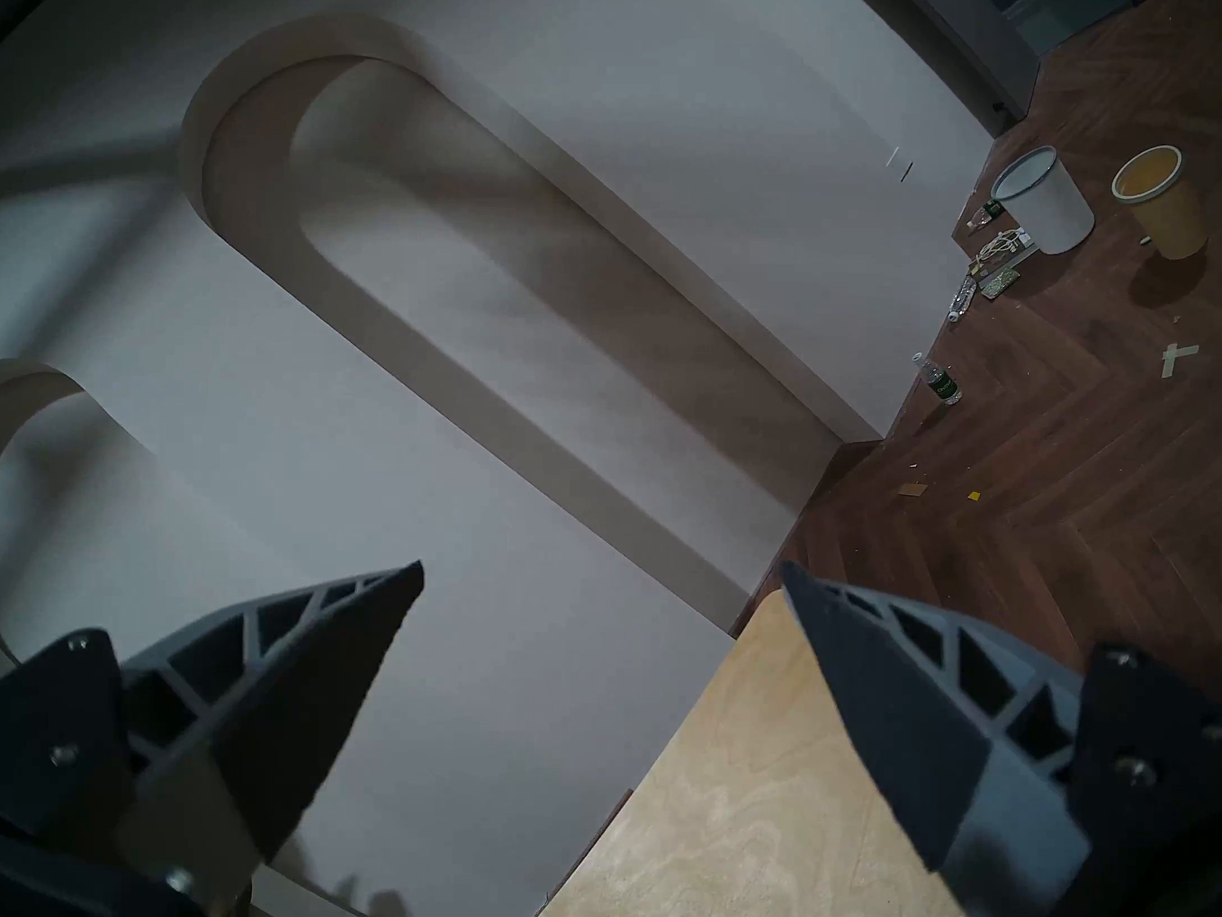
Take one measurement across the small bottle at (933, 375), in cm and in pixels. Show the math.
Actual size ≈ 18.4 cm
Edges: (914, 355), (958, 401)
Size in pixels = √((958 - 914)² + (401 - 355)²) = 64 px
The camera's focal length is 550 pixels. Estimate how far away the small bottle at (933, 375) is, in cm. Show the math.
Distance = focal length × actual size / size in pixels = 550 × 18.4 / 64 = 158.1 cm
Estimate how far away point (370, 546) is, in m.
1.247
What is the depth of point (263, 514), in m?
1.189
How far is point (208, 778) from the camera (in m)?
0.058
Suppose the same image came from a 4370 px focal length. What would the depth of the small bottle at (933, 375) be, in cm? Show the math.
Distance = focal length × actual size / size in pixels = 4370 × 18.4 / 64 = 1256.4 cm
